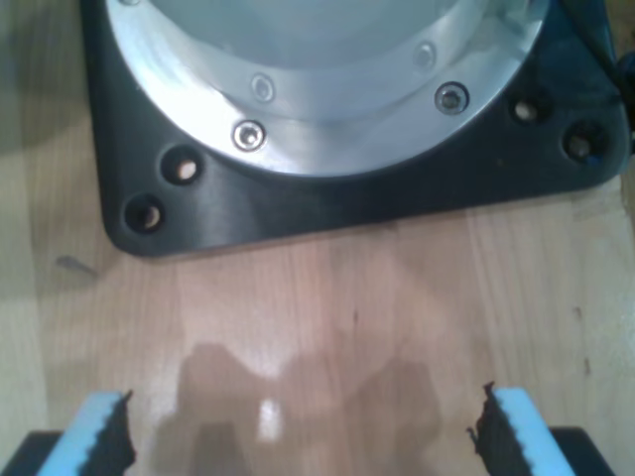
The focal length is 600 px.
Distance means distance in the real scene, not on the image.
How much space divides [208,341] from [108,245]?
0.135 feet

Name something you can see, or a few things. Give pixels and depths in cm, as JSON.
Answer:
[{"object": "silver round flange", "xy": [328, 108], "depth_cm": 12.4}]

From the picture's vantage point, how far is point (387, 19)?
0.295ft

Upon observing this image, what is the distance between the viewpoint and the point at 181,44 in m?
0.119

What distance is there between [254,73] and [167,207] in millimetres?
72

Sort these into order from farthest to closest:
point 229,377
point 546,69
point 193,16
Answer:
point 229,377, point 546,69, point 193,16

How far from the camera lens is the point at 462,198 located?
16.4cm

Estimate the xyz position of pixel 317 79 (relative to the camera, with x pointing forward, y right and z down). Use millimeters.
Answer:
(109, 0, -29)

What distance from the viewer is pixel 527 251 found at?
165mm

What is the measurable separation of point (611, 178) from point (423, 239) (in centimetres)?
5.1

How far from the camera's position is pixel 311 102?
0.120m

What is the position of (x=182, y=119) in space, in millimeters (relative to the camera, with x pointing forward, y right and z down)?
(159, -36, -32)

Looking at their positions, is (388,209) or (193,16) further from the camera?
(388,209)

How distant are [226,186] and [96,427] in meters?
0.078

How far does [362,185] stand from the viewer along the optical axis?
15.5cm

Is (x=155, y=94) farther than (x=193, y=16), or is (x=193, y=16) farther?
(x=155, y=94)

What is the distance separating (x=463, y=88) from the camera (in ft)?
0.452

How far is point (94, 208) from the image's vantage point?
180mm
